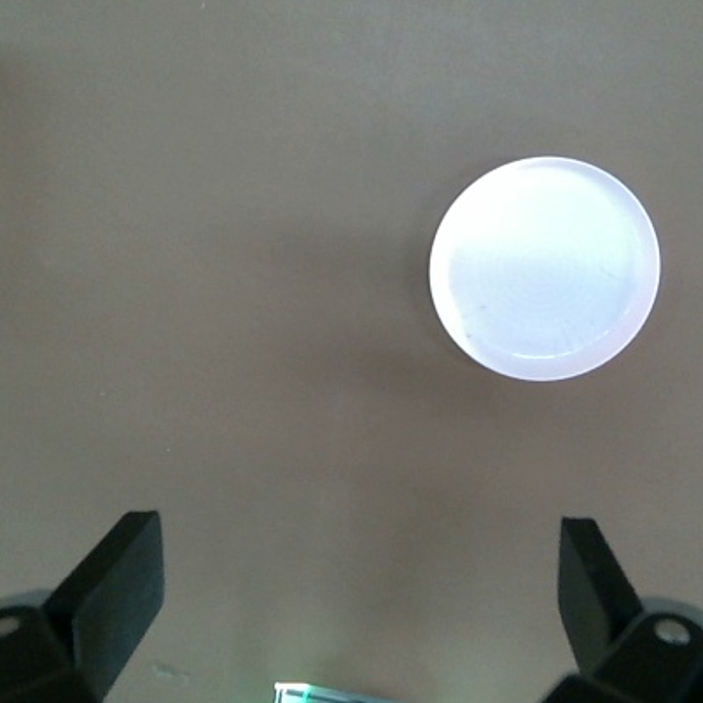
[INFO] TCP advance needed to reach the white plate @ (x=544, y=252): 40.5 centimetres
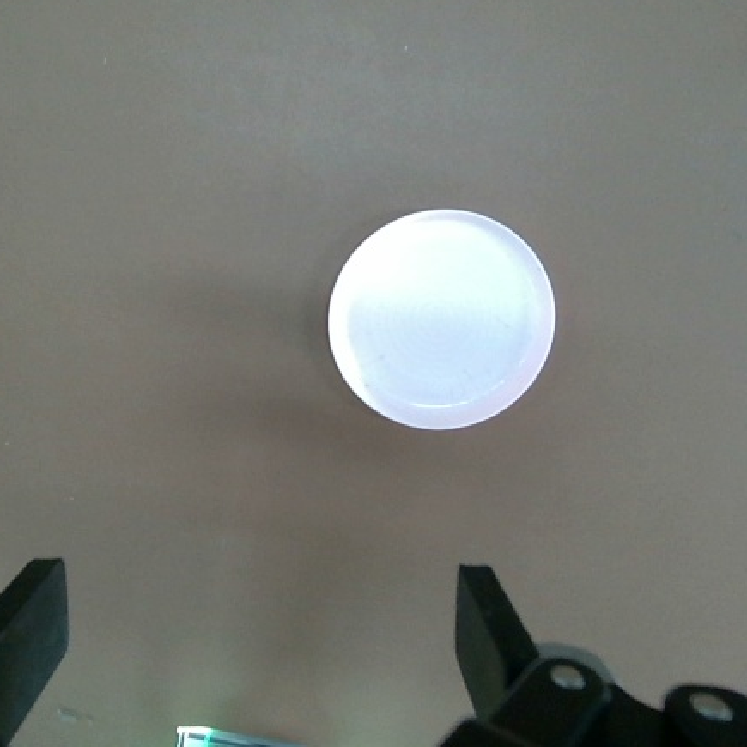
[INFO] TCP advance needed to reach the white plate @ (x=442, y=304): 40.4 centimetres
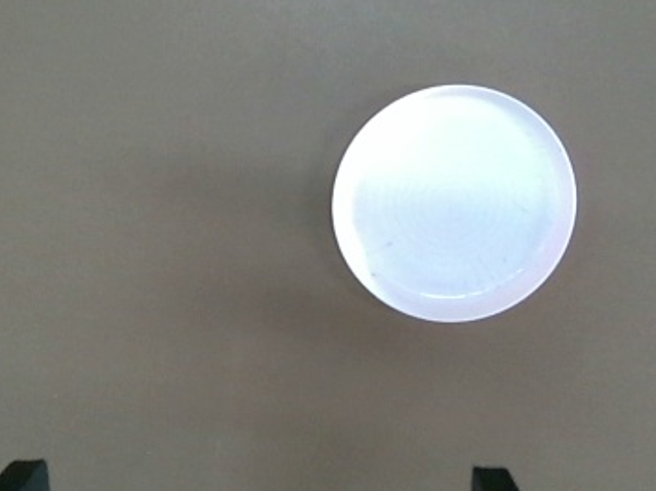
[INFO] TCP advance needed to reach the white plate @ (x=454, y=189): 40.6 centimetres
